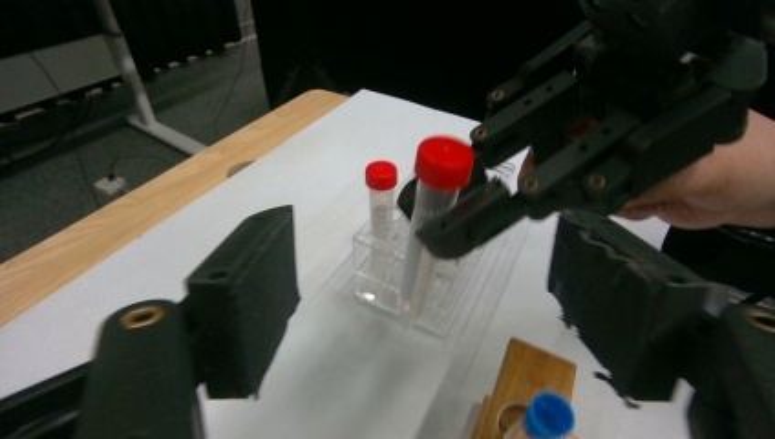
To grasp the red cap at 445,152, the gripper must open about 2.1 centimetres.
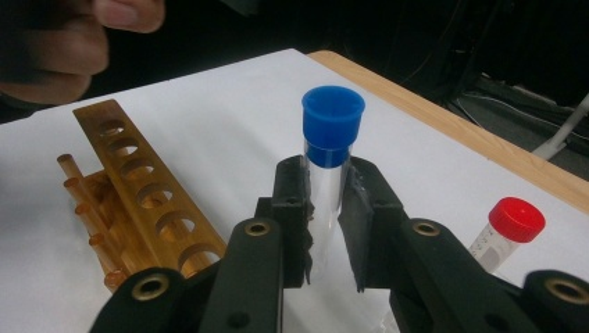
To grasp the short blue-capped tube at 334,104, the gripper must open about 1.2 centimetres.
